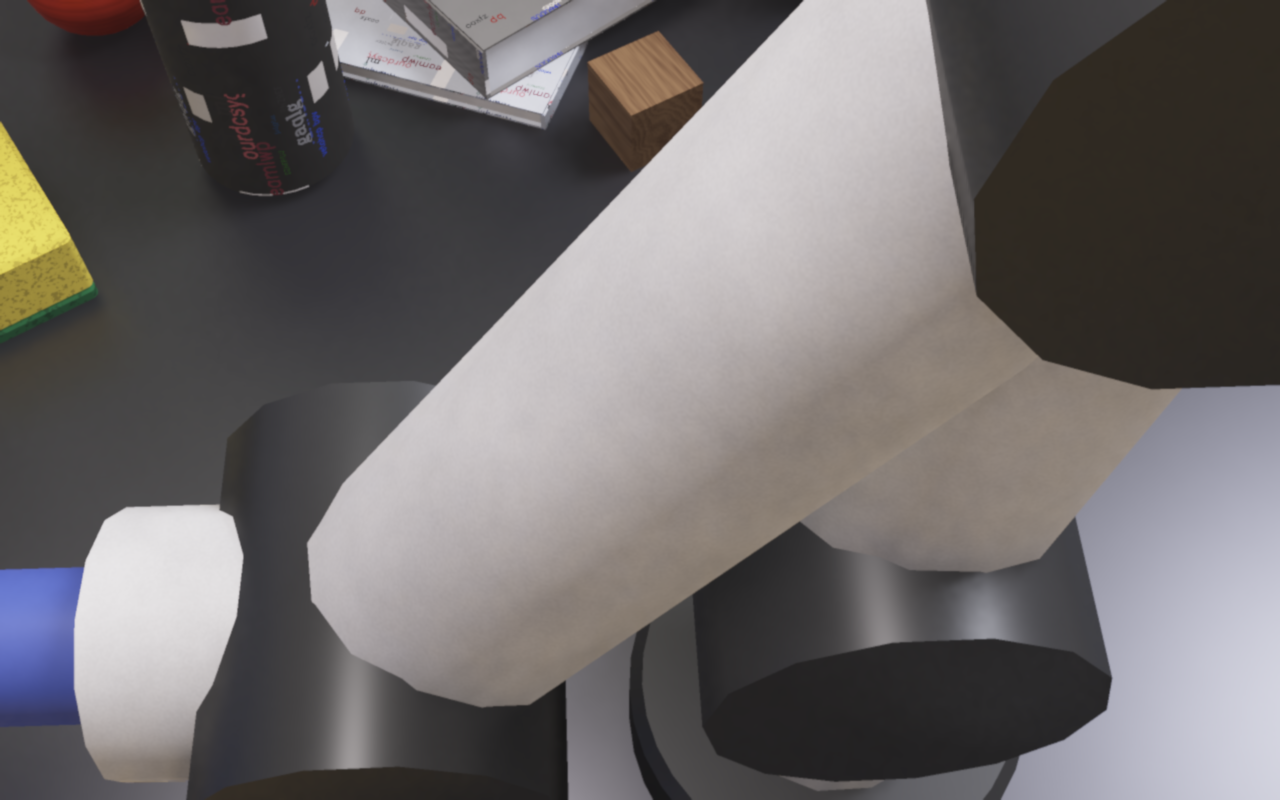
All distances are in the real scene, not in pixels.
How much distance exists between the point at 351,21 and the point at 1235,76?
532 millimetres

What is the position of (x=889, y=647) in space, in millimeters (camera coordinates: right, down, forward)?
(52, 51, 307)

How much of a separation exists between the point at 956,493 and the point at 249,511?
18.4 cm

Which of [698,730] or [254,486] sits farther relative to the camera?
[698,730]

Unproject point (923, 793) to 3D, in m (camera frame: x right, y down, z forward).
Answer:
(0.085, 0.117, 0.441)

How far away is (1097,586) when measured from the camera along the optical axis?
0.52 metres

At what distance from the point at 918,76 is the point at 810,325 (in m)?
0.04

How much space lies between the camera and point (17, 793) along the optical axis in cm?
47.5

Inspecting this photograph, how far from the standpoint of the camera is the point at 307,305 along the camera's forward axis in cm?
57.7

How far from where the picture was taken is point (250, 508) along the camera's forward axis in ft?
1.23

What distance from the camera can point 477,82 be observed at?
2.032ft

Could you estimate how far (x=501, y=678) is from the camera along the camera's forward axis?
1.099ft

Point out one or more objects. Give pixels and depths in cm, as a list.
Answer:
- cube (642, 98): 59.0 cm

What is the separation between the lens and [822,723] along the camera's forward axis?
1.132ft

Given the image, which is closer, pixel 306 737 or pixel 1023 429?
pixel 1023 429

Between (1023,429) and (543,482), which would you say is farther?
(543,482)

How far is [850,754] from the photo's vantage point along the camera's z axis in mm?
365

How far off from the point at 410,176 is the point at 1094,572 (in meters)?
0.31
